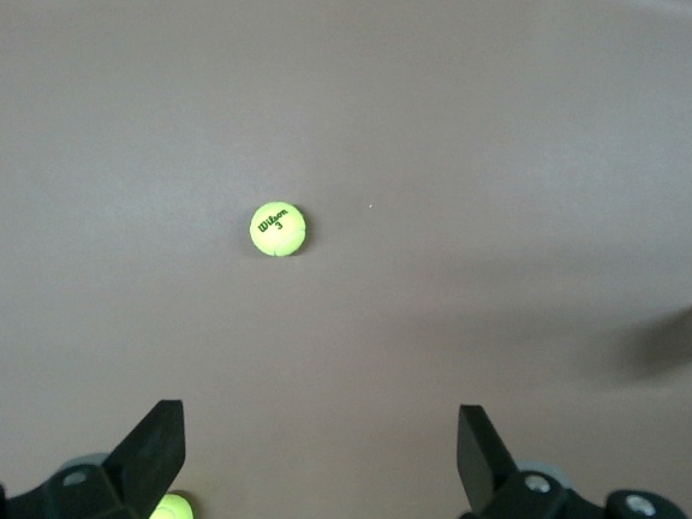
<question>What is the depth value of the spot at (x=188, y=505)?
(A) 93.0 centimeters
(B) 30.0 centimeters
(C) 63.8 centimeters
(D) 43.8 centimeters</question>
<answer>(C) 63.8 centimeters</answer>
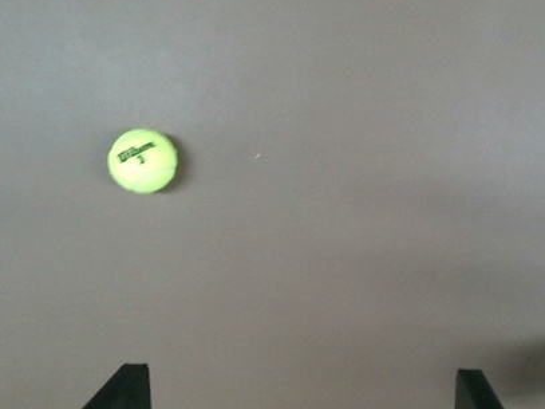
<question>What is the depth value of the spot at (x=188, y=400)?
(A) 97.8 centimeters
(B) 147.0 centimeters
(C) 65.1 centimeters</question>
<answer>(C) 65.1 centimeters</answer>
